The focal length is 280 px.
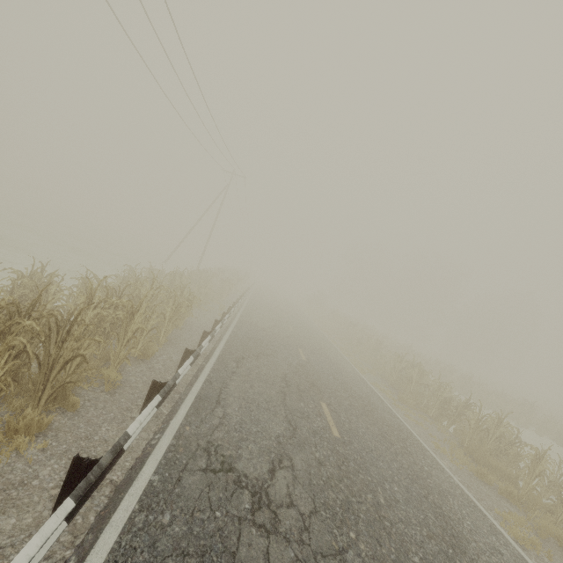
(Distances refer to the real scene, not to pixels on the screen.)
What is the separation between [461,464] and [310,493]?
721 cm

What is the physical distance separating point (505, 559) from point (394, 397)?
8110 mm

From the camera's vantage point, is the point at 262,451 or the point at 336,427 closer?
the point at 262,451

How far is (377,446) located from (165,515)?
5677 millimetres

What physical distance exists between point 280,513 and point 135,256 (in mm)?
32000

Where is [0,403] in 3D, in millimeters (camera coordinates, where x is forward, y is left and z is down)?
(4332, 4325, 1875)

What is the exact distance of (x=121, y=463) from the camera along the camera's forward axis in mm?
4105

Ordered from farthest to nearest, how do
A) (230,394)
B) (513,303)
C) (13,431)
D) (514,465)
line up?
(513,303) → (514,465) → (230,394) → (13,431)

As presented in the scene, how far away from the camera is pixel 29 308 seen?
413 cm

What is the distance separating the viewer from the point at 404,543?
4.41 metres

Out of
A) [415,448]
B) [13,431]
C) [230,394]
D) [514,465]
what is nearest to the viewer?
[13,431]

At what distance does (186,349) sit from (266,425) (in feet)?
8.57

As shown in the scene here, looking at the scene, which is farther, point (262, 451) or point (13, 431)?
point (262, 451)

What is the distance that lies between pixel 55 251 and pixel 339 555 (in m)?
23.0

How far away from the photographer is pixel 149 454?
433cm

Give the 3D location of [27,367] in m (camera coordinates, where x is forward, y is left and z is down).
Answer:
(4.21, 3.79, 1.28)

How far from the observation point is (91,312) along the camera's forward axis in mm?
5508

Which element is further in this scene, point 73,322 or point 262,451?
point 262,451

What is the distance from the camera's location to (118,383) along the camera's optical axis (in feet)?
18.3

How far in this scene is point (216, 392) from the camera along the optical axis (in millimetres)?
6887

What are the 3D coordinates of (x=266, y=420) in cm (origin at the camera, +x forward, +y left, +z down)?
(643, 35, 316)
